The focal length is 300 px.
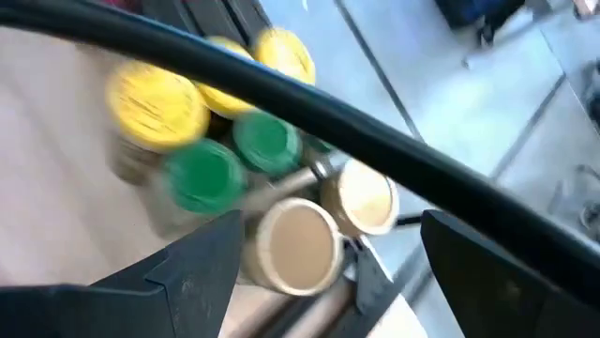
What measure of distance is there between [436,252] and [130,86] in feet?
0.53

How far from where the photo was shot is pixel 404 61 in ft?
7.02

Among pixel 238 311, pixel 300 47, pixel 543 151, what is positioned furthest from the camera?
pixel 543 151

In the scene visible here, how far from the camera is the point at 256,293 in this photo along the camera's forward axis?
0.28 meters

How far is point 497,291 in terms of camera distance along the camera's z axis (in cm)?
6.9

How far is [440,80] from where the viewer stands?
7.669 feet

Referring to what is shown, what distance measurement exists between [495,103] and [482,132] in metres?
0.50

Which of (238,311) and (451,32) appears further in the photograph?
(451,32)

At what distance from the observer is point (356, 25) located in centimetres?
195.5

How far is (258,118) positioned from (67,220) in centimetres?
19.3

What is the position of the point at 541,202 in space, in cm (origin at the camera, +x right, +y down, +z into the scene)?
(217.0, 28.3, 275.8)

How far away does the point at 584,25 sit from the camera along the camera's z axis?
3.69 meters

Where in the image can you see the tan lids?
(295, 246)

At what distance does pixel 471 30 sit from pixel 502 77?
0.57m

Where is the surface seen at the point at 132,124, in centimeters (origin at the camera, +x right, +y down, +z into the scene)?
(-8.8, -2.4, 15.4)

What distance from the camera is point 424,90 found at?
2178 mm

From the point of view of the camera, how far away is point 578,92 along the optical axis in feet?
12.44

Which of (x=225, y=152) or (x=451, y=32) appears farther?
(x=451, y=32)
